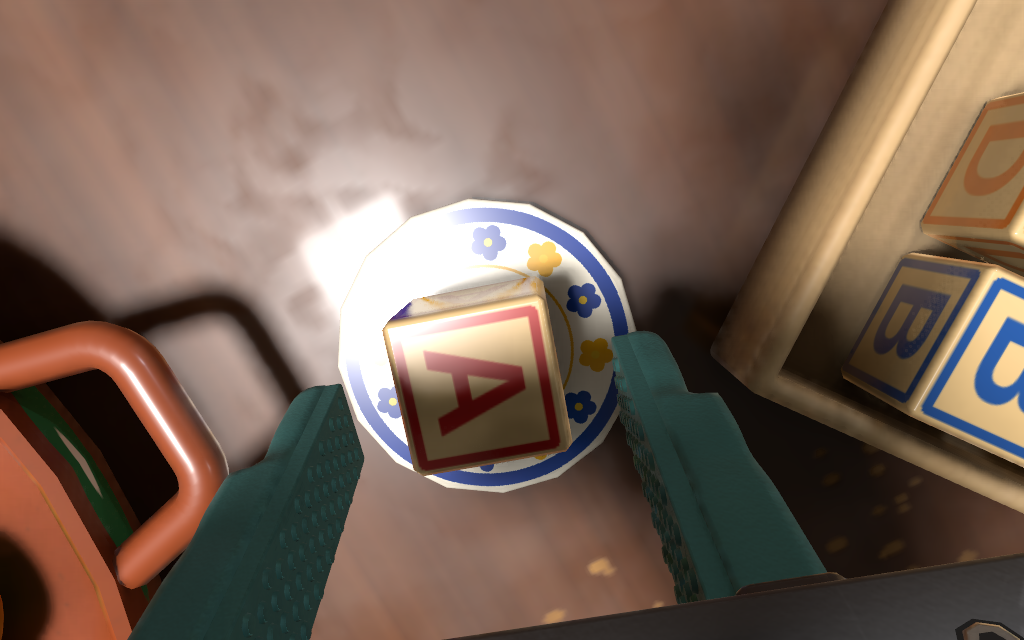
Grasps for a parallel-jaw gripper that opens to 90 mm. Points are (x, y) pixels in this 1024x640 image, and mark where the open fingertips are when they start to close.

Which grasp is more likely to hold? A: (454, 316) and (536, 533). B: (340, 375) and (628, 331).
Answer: B

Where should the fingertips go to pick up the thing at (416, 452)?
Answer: [[376, 379], [595, 338]]

